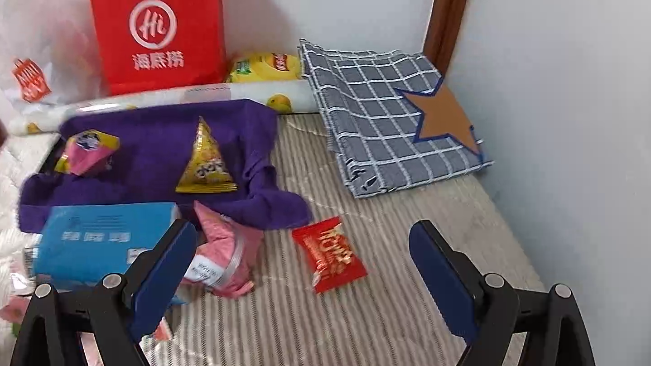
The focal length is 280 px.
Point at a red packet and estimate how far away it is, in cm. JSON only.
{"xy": [330, 252], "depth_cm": 25.2}
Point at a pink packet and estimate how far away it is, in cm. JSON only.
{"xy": [226, 252], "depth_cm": 21.4}
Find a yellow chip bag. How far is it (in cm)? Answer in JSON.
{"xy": [267, 66], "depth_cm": 50.3}
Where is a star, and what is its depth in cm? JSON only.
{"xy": [441, 114], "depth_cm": 43.3}
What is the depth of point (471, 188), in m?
0.36
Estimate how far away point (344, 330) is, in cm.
20.7
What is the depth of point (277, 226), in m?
0.29
